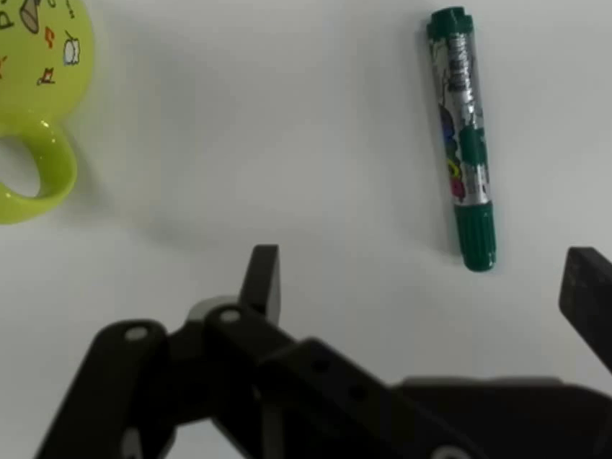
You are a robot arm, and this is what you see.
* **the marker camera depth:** 0.234 metres.
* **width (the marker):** 0.018 metres.
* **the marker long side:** 0.120 metres.
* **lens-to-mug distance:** 0.176 metres.
